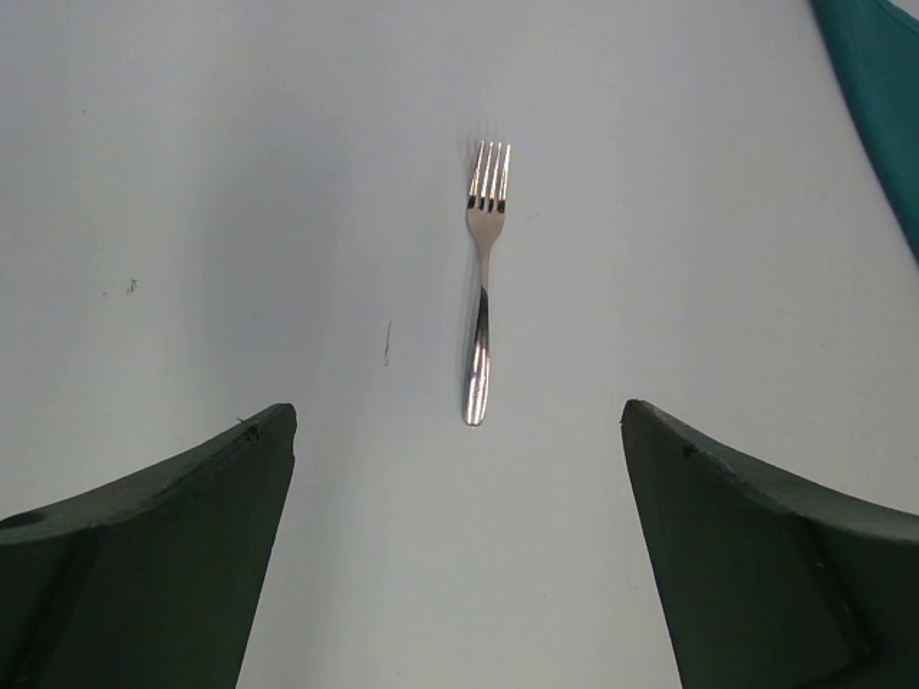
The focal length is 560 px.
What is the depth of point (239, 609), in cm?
11.2
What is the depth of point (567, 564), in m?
0.34
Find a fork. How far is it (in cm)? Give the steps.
Pixel: (486, 204)
Endpoints: (466, 422), (492, 142)
Span in pixels = √((492 − 466)² + (422 − 142)²) = 281 px
True span ≈ 17.0 cm
Distance = focal length × true span / span in pixels = 560 × 17.0 / 281 = 33.9 cm
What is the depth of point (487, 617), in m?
0.34
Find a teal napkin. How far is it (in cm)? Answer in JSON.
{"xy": [869, 35], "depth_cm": 38.8}
